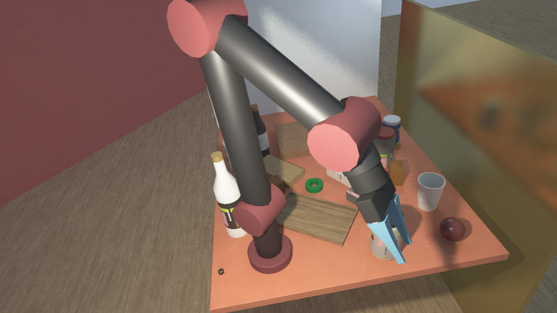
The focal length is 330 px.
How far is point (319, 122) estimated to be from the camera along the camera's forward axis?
0.569 m

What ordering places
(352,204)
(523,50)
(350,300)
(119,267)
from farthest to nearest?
(119,267)
(350,300)
(352,204)
(523,50)

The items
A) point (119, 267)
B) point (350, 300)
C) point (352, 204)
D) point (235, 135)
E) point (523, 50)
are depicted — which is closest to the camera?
point (235, 135)

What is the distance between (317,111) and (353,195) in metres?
0.581

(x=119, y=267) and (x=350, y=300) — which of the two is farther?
(x=119, y=267)

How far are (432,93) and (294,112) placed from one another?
3.244ft

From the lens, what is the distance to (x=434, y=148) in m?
1.415

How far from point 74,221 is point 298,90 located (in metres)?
2.252

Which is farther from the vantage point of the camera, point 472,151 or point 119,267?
point 119,267

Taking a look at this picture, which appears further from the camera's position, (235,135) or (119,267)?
(119,267)

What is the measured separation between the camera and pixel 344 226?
1.027 m

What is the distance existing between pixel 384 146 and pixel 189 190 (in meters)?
1.565

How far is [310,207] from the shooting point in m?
1.113

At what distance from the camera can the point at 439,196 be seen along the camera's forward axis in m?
0.994

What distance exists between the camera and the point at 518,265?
1024 millimetres

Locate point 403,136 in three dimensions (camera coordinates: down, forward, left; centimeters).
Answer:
(-8.1, 137.1, -51.8)

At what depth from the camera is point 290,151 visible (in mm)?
1333

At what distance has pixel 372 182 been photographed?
58.5 cm

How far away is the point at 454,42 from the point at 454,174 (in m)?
0.492

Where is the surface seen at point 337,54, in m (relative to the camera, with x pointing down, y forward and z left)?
(-0.475, 1.550, -0.275)

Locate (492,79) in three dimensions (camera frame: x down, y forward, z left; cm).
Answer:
(-23.1, 98.8, -63.9)

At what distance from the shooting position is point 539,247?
3.033 ft

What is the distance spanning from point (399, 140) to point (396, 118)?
0.118 meters
